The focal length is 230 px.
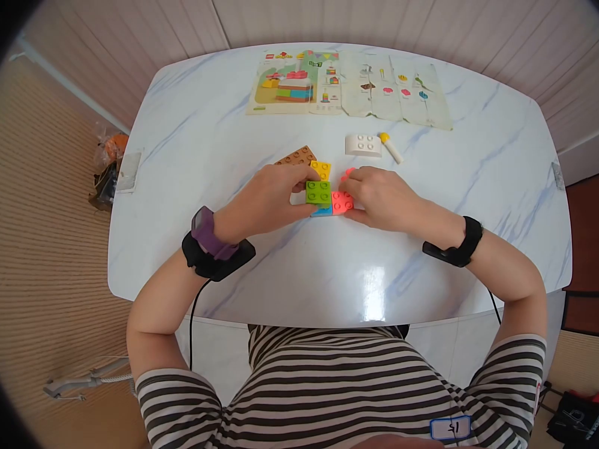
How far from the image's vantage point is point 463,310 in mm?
318

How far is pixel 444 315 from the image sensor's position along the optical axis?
32.2 cm

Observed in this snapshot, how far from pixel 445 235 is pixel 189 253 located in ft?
0.944

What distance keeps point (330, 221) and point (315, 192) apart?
0.233 ft

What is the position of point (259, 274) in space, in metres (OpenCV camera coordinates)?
(-0.062, 0.077, 0.347)

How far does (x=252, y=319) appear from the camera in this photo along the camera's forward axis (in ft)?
1.132

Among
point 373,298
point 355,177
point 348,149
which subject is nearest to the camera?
point 355,177

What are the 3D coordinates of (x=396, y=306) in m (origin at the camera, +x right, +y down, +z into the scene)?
(0.154, 0.132, 0.328)

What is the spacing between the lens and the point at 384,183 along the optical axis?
25.4 cm

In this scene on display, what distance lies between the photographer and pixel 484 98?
36.6 centimetres

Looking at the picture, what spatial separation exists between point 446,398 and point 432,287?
0.199 metres

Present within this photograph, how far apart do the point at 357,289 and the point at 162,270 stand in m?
0.273

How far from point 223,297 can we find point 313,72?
1.495 feet

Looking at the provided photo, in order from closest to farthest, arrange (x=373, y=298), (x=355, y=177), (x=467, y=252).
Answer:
1. (x=467, y=252)
2. (x=355, y=177)
3. (x=373, y=298)

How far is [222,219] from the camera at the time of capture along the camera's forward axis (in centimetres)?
23.4

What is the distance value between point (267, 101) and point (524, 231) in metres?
0.602

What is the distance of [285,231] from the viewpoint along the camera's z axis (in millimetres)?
354

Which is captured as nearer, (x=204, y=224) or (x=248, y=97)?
(x=204, y=224)

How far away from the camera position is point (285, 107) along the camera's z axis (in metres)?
0.391

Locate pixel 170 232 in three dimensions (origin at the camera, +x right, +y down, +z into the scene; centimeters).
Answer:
(-23.3, 1.4, 36.8)

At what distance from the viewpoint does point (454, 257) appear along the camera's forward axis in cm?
23.4

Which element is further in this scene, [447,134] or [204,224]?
[447,134]

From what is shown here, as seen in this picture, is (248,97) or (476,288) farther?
(248,97)
